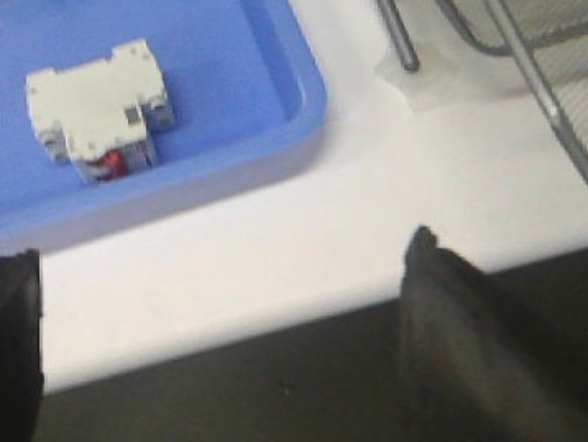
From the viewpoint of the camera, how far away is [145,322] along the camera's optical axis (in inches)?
16.40

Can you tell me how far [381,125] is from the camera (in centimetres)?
45.8

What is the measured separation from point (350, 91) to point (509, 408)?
15.45 inches

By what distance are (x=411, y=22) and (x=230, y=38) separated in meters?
0.111

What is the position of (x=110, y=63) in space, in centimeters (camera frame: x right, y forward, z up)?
(-10.2, 43.7, 8.7)

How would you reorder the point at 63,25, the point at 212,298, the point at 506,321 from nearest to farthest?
the point at 506,321 → the point at 212,298 → the point at 63,25

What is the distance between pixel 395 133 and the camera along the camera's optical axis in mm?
455

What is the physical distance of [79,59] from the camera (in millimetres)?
482

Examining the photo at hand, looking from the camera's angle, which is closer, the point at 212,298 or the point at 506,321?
the point at 506,321

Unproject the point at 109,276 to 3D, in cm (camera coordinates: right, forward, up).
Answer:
(-9.8, 42.7, -3.0)

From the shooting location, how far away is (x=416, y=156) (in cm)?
44.8

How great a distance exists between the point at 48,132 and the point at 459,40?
246mm

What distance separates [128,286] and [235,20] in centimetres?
17.8

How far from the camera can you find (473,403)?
96 millimetres

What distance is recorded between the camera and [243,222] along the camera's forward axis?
1.431 feet

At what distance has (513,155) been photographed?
1.460 feet

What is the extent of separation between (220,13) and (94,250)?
0.551 ft

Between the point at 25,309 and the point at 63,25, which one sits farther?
the point at 63,25

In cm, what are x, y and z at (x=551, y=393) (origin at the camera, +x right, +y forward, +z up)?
(2.4, 8.1, -1.6)

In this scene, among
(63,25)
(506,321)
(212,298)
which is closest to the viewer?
(506,321)

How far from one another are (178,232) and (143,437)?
1.793ft

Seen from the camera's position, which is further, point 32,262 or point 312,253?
point 312,253

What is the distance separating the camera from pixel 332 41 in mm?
485
